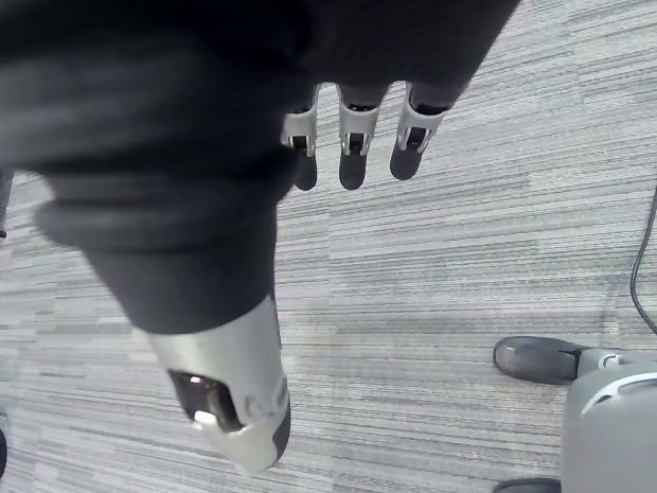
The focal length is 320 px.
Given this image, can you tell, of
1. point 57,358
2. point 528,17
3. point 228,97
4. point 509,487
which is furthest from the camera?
point 57,358

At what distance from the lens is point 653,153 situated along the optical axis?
0.510 metres

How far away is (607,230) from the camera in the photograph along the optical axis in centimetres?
50.7

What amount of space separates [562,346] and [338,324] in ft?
1.185

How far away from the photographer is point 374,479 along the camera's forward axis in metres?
0.527

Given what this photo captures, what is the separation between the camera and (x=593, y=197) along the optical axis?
1.724ft

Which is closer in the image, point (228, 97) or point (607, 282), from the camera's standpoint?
point (228, 97)

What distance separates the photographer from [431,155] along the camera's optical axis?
2.127 ft

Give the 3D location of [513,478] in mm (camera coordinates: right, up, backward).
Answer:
(275, -346, -463)

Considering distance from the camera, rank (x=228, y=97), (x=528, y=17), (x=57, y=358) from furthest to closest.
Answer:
(x=57, y=358) → (x=528, y=17) → (x=228, y=97)

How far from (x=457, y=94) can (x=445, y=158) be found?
0.585 meters

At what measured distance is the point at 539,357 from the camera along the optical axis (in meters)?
0.486

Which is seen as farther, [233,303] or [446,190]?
[446,190]

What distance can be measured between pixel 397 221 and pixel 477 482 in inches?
17.76

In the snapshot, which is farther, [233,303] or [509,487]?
[509,487]

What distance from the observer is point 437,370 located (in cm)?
53.9

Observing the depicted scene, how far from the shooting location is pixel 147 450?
721mm

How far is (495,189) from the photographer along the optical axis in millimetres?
583

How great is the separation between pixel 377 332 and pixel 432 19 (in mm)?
578

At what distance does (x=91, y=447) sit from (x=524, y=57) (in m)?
1.341

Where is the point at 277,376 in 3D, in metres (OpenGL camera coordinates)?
(-0.011, -0.028, -0.067)

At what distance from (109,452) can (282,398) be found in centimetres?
100.6

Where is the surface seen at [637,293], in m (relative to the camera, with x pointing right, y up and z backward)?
(0.457, -0.069, -0.475)
